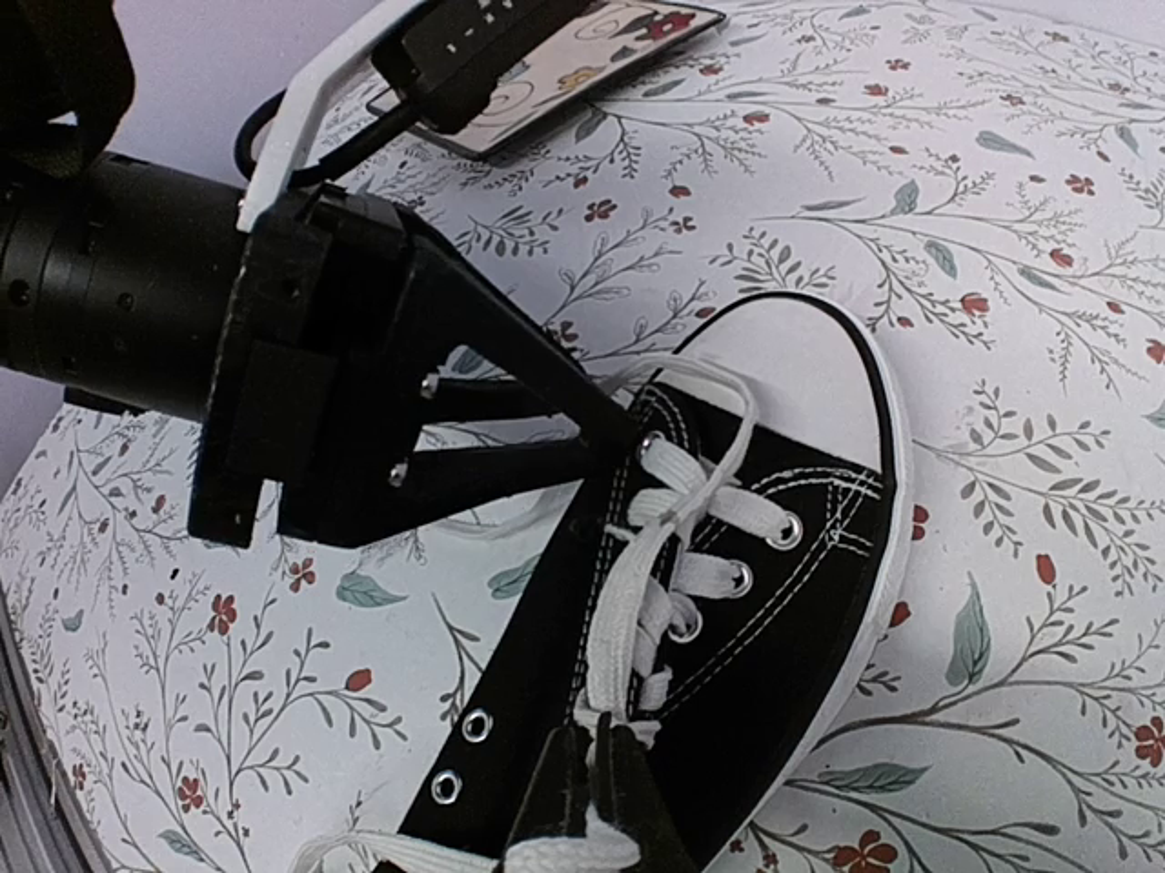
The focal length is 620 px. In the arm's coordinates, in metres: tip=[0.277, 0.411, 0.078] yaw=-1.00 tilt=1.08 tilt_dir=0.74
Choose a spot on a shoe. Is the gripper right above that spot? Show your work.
Shoe: at (701, 617)
Spot straight below the gripper: (672, 772)
Error right in the picture: about 0.015 m
Error up in the picture: about 0.033 m
Picture right, in the arm's axes = (cos(yaw), sin(yaw)) = (cos(-1.00), sin(-1.00)) = (0.540, -0.841)
Picture up, in the arm's axes = (-sin(yaw), cos(yaw)) = (0.841, 0.540)
Move = error right * picture right + error up * picture up = 0.015 * (0.540, -0.841) + 0.033 * (0.841, 0.540) = (0.036, 0.005) m
Target = tip + move = (0.277, 0.411) + (0.036, 0.005) = (0.313, 0.416) m
Distance to move = sqrt(0.036^2 + 0.005^2) = 0.036 m
Lined up (within 0.02 m)? 0.036 >= 0.02, so no
